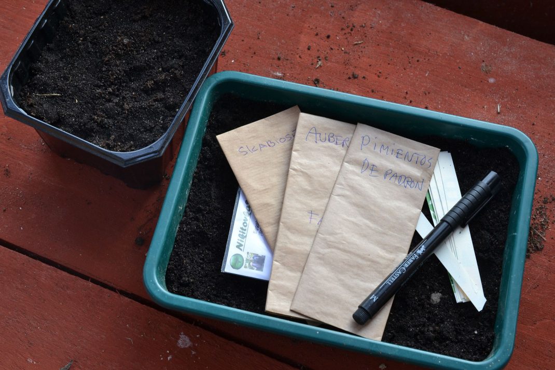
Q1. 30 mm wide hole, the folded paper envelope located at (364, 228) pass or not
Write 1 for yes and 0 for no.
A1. 0

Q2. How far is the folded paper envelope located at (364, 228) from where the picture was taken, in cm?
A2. 42.6 cm.

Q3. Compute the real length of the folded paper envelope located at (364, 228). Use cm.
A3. 13.0 cm.

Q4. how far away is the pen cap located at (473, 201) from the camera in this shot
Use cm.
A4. 42.3 cm.

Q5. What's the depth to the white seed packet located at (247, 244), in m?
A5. 0.424 m.

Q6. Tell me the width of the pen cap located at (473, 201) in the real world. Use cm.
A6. 1.4 cm.

